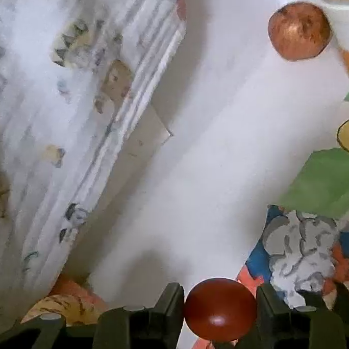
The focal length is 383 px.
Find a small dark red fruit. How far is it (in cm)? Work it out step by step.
Location: (220, 309)
Endpoints: (220, 277), (220, 342)
Span in the image = 342 - 277 = 65 px
True span ~ 2.6 cm
Distance = focal length * true span / span in the image = 383 * 2.6 / 65 = 15.3 cm
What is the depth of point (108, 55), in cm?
26.6
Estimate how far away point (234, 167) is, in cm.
33.8
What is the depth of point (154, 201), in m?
0.36
